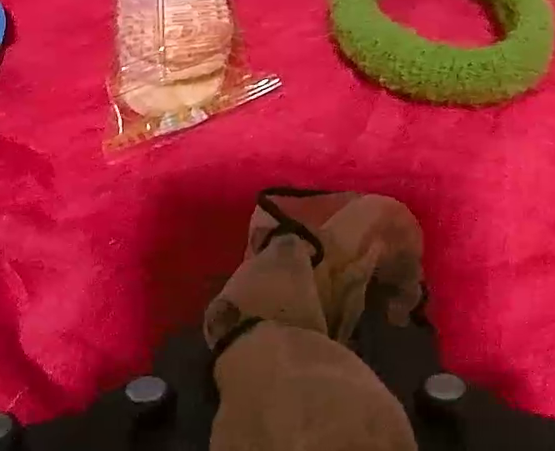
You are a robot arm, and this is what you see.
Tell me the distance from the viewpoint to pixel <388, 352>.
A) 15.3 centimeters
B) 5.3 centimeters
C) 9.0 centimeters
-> C
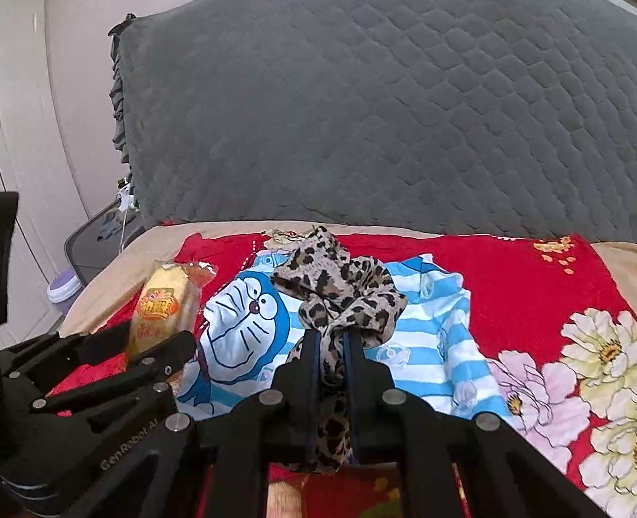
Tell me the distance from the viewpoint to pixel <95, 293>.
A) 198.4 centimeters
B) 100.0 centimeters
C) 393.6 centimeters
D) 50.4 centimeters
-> D
